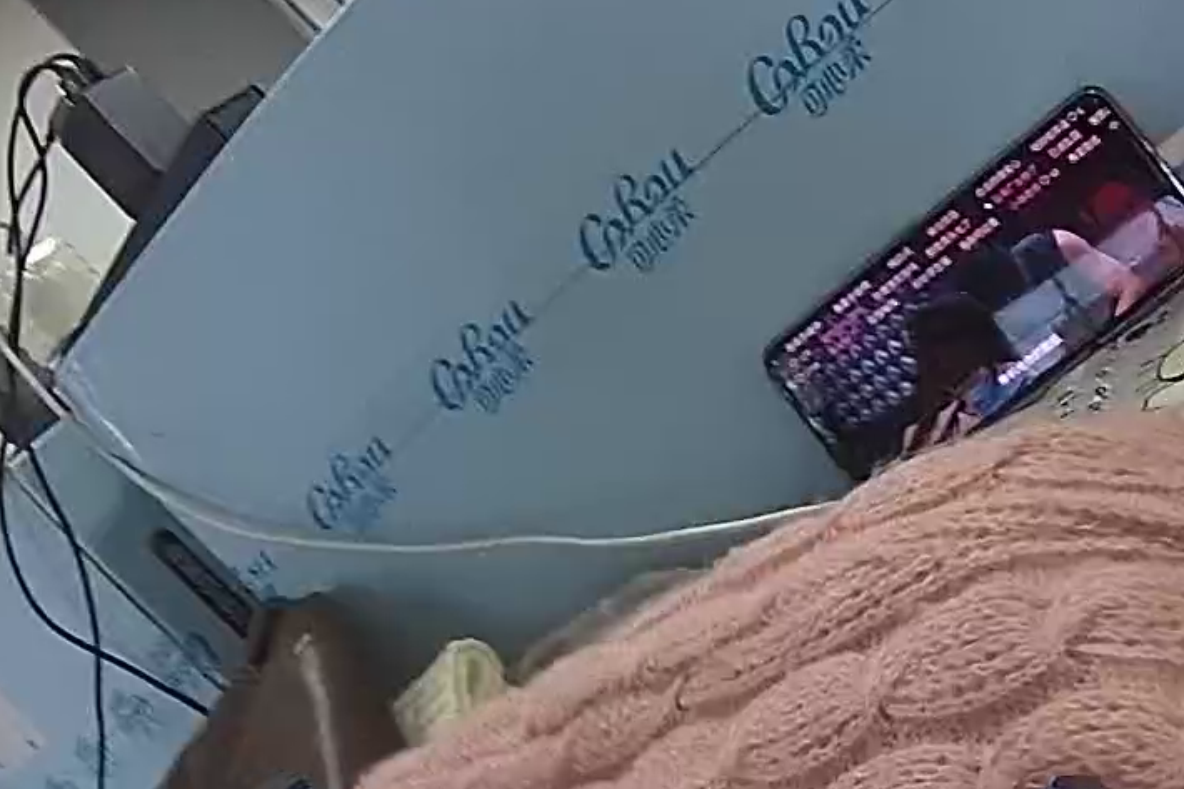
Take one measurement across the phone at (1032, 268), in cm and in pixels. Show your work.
Actual size: about 15.7 cm
Edges: (821, 441), (1163, 162)
Size in pixels = sqrt((1163 - 821)^2 + (441 - 162)^2) = 441 px
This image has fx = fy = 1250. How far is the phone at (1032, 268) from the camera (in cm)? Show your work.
Depth = focal length * actual size / size in pixels = 1250 * 15.7 / 441 = 44.5 cm
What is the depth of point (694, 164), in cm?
43.3
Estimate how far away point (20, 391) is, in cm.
57.5
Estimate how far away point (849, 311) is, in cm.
43.8
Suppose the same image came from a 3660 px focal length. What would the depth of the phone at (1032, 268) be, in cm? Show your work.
Depth = focal length * actual size / size in pixels = 3660 * 15.7 / 441 = 130.3 cm
